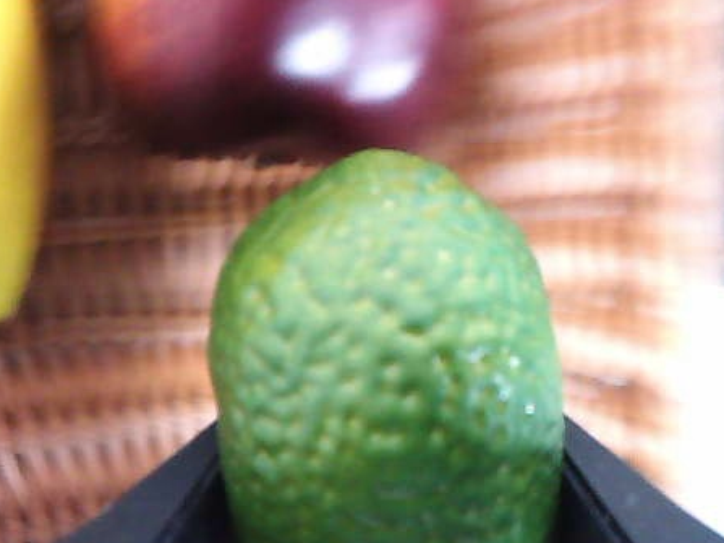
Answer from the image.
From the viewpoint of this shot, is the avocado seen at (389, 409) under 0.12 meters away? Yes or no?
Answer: Yes.
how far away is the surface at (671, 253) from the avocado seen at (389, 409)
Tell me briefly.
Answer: Straight line: 0.091 meters.
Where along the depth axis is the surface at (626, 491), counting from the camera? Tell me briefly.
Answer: 0.090 meters from the camera.
